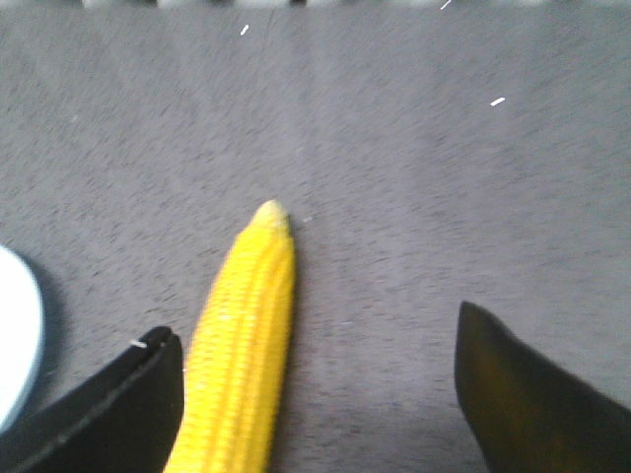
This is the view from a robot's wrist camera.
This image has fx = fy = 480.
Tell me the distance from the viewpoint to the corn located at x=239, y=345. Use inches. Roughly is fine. ~10 inches.
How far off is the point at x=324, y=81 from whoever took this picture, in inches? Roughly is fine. ~18 inches.
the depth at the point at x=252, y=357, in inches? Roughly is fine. ~10 inches.
